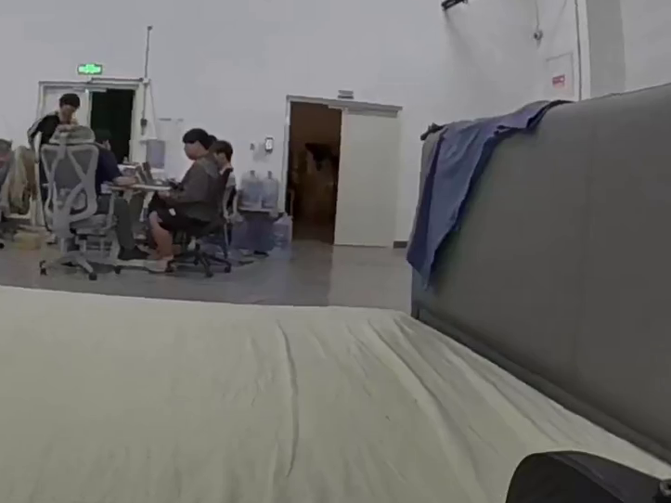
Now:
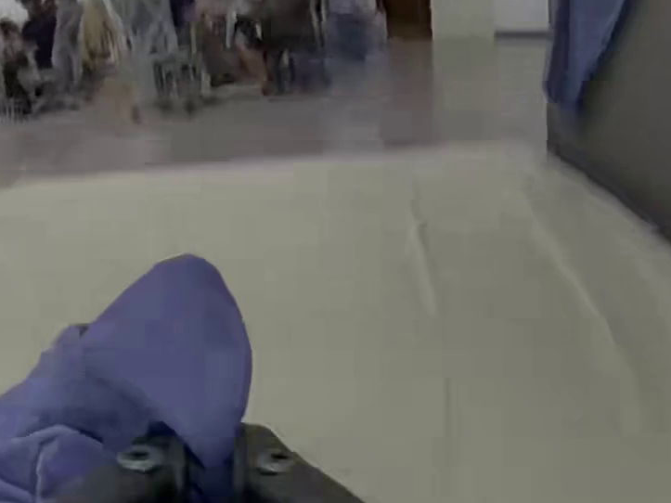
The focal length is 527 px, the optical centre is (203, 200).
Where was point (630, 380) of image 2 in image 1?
[452, 441]
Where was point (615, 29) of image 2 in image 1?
[463, 203]
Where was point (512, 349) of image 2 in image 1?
[352, 420]
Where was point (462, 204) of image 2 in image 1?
[326, 340]
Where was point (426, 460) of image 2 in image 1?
[273, 474]
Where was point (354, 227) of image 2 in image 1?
[231, 346]
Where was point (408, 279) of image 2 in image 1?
[271, 378]
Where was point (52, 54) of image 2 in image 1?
out of view
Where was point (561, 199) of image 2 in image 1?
[412, 342]
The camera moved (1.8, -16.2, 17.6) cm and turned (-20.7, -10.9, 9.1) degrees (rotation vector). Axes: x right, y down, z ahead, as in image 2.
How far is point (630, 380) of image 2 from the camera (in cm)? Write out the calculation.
Match in image 1: (452, 441)
Lens distortion: too large to triangulate
Depth: about 43.6 cm
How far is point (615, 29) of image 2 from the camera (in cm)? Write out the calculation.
Match in image 1: (463, 203)
Lens distortion: too large to triangulate
Depth: about 70.4 cm
